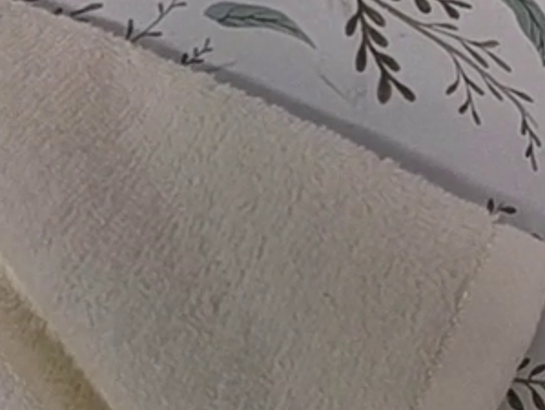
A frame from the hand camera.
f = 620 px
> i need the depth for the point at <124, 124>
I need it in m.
Roughly 0.120 m.
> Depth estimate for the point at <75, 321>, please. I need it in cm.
Roughly 10.8 cm.
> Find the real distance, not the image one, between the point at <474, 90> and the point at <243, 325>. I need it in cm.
Roughly 7.3 cm.
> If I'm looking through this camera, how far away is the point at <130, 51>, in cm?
Roughly 12.6 cm.
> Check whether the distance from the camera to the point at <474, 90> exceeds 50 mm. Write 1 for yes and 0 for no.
1
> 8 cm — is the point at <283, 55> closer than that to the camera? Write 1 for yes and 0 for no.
0
